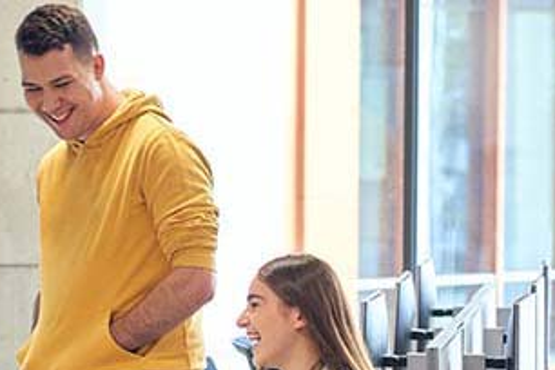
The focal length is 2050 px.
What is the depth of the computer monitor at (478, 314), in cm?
560.2
